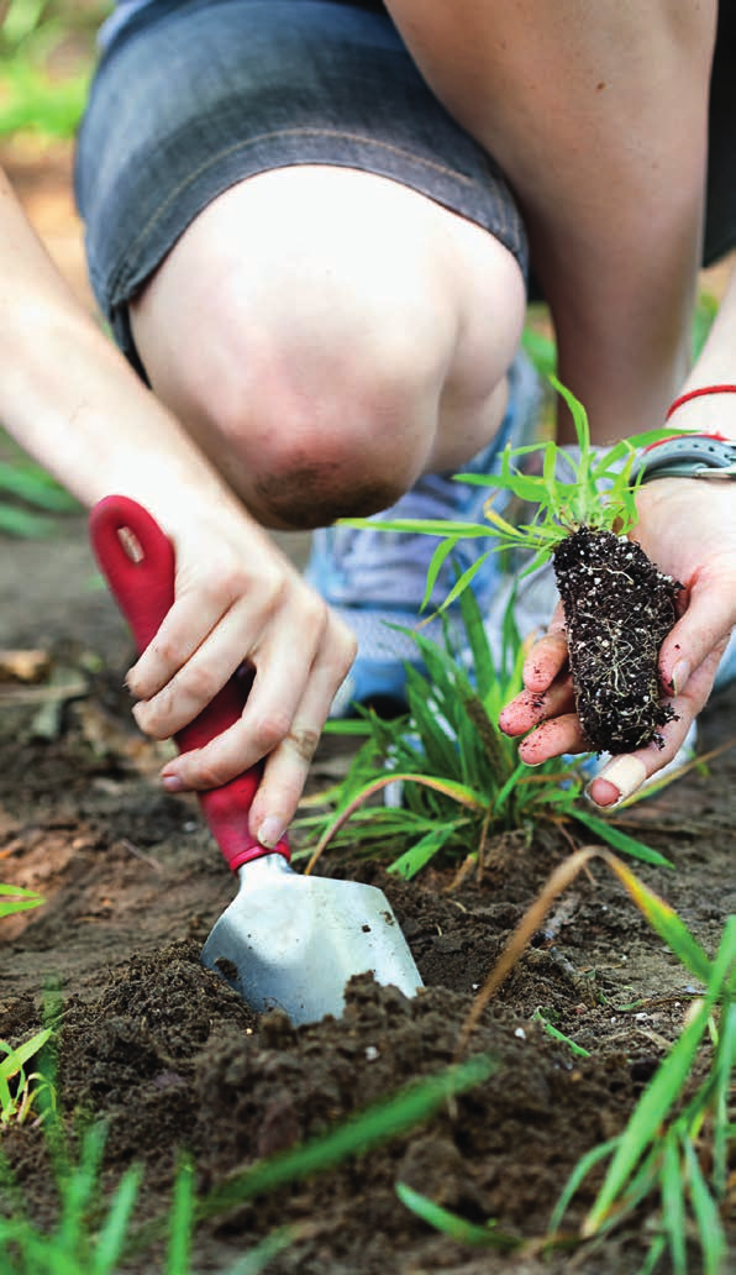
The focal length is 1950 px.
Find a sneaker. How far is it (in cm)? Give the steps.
Pixel: (403, 562)
Opposite edges: (331, 715), (532, 368)
Size in pixels = √((532 - 331)² + (715 - 368)²) = 401 px
Physical size ≈ 18.6 cm
Distance = focal length · physical size / size in pixels = 1950 · 18.6 / 401 = 90.4 cm
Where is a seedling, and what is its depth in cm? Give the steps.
Pixel: (583, 573)
Opposite edges: (553, 377), (650, 743)
Size in pixels = √((650 - 553)² + (743 - 377)²) = 379 px
Physical size ≈ 12.1 cm
Distance = focal length · physical size / size in pixels = 1950 · 12.1 / 379 = 62.3 cm
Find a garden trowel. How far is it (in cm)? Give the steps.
Pixel: (273, 898)
Opposite edges: (105, 500), (337, 1012)
Size in pixels = √((337 - 105)² + (1012 - 500)²) = 562 px
Physical size ≈ 17.4 cm
Distance = focal length · physical size / size in pixels = 1950 · 17.4 / 562 = 60.4 cm
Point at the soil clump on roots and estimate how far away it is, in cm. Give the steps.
Pixel: (614, 636)
Opposite edges: (604, 531), (626, 751)
Size in pixels = √((626 - 604)² + (751 - 531)²) = 221 px
Physical size ≈ 7.0 cm
Distance = focal length · physical size / size in pixels = 1950 · 7.0 / 221 = 61.8 cm
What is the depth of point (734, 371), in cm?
69.5
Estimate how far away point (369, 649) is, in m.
0.87
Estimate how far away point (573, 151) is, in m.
0.76
